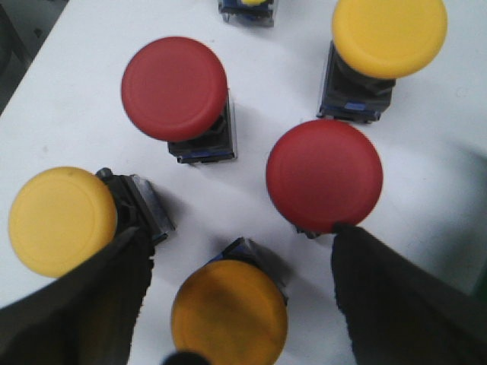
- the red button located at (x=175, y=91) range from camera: 13.1 centimetres
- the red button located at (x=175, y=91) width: 3.7 centimetres
